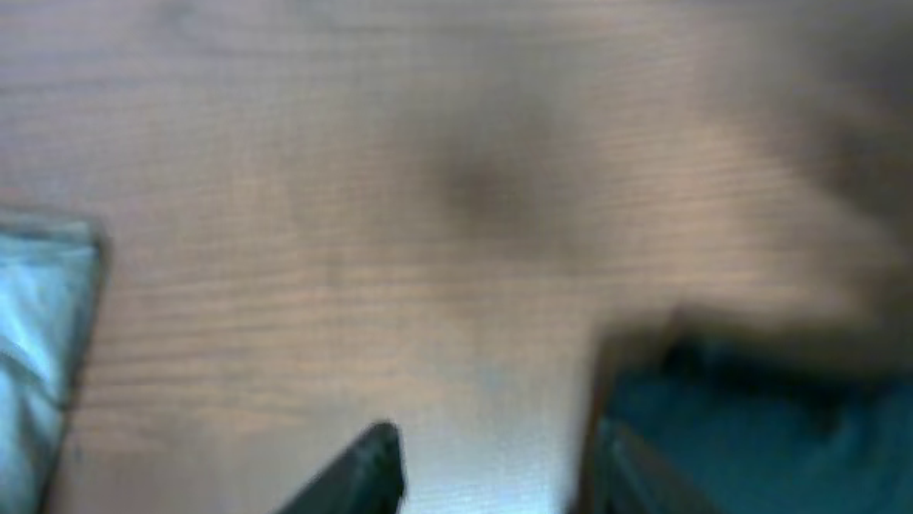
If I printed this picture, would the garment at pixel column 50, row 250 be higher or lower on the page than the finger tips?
higher
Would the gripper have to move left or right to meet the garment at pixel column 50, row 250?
left
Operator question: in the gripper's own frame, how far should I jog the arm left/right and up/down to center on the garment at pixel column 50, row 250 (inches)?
left 9.2 inches, then down 1.3 inches
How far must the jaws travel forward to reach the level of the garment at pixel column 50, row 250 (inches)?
6.5 inches
